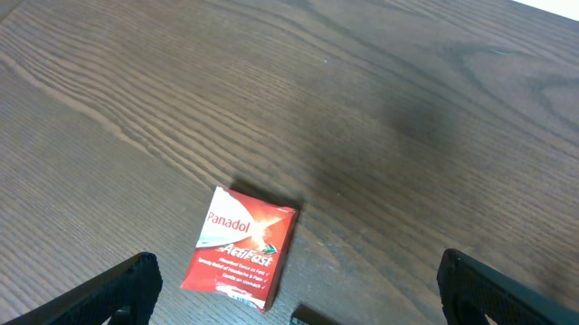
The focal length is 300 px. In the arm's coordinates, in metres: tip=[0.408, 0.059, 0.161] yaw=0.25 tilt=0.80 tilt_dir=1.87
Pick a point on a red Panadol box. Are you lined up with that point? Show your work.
Red Panadol box: at (238, 258)
Where the gripper would land if lowered straight down: (299, 267)
Offset right in the picture ≈ -0.047 m
Offset up in the picture ≈ 0.006 m
Picture right, in the arm's axes = (cos(yaw), sin(yaw)) = (cos(0.25), sin(0.25)) = (0.969, 0.247)
Picture up, in the arm's axes = (-sin(yaw), cos(yaw)) = (-0.247, 0.969)
Move = offset right * picture right + offset up * picture up = -0.047 * (0.969, 0.247) + 0.006 * (-0.247, 0.969) = (-0.047, -0.006) m
New position = tip + move = (0.408, 0.059) + (-0.047, -0.006) = (0.361, 0.053) m
Distance to move = sqrt((-0.047)^2 + (-0.006)^2) = 0.047 m
Lined up (within 0.02 m)? 0.047 >= 0.02, so no
